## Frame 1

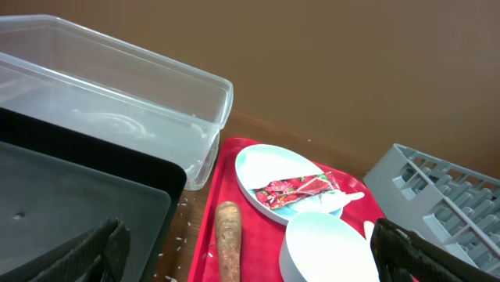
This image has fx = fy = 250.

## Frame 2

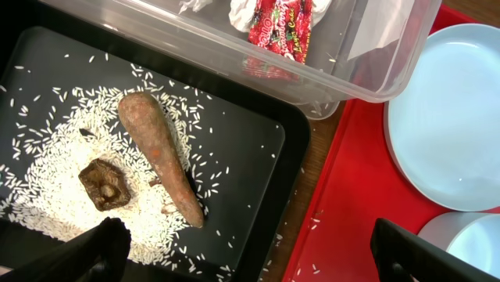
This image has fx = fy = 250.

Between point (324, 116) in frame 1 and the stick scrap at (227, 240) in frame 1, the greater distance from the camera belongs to point (324, 116) in frame 1.
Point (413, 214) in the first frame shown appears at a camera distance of 421 mm.
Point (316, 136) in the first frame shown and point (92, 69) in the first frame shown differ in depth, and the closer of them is point (92, 69) in the first frame shown.
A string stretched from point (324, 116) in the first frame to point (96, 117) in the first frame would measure 490 mm.
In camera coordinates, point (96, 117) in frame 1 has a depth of 288 mm.
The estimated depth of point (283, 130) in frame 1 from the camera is 618 mm.
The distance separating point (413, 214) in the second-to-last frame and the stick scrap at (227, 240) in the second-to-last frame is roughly 335 mm.
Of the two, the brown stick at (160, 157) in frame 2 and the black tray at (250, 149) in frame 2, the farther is the black tray.
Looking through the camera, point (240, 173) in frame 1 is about 384 mm away.
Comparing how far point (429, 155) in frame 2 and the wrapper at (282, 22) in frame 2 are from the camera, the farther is point (429, 155) in frame 2.
